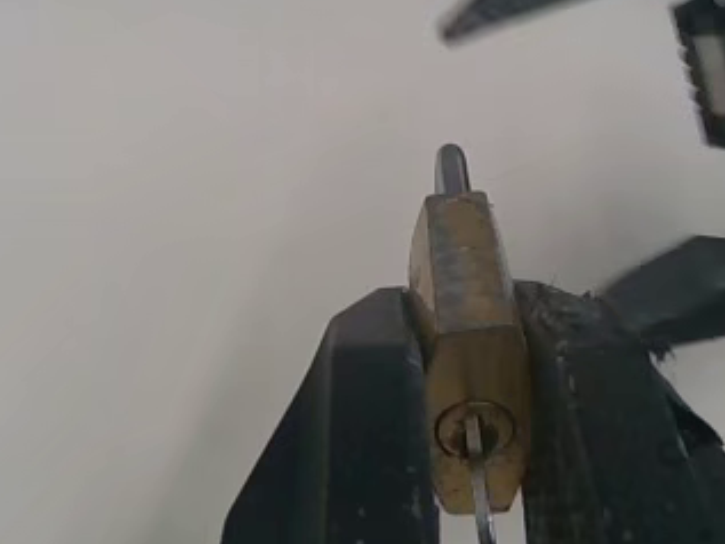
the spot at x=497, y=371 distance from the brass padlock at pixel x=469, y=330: 0.5 centimeters
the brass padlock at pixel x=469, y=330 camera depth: 8.6 centimeters
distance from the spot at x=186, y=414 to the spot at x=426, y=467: 18.2 centimeters
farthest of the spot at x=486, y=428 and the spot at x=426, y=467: the spot at x=486, y=428
